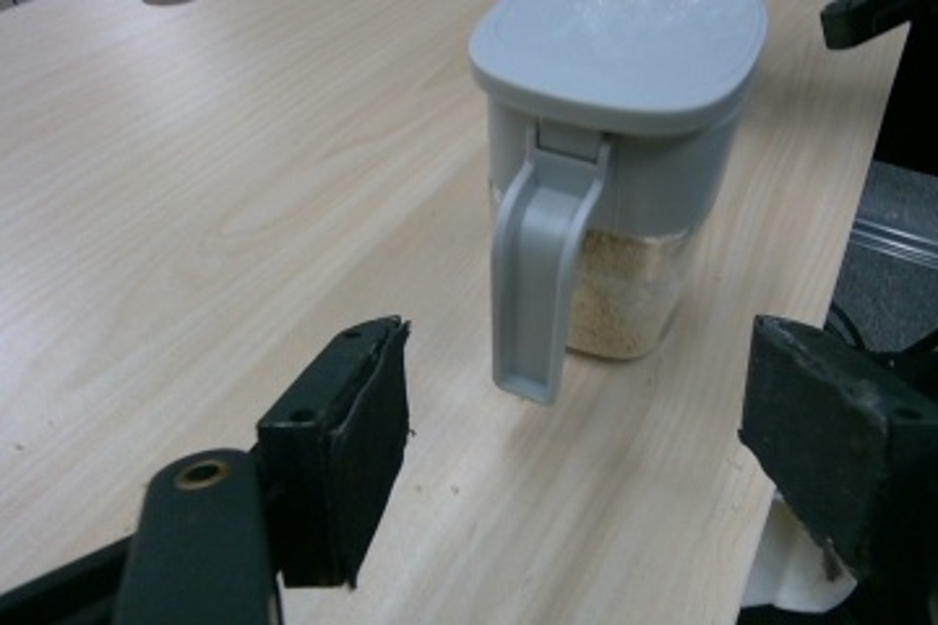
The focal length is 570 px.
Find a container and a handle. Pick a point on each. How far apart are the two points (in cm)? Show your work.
Container: pixel (618, 157), depth ~ 14.5 cm
Handle: pixel (538, 279), depth ~ 15.0 cm
Gap across the image ~ 3.7 cm
Depth gap = 15.0 - 14.5 = 0.5 cm
Total distance = sqrt(gap across the image**2 + depth gap**2) = sqrt(3.7**2 + 0.5**2) = 3.7 cm
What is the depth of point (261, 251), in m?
0.255
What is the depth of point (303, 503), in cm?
6.9
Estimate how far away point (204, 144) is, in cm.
30.6
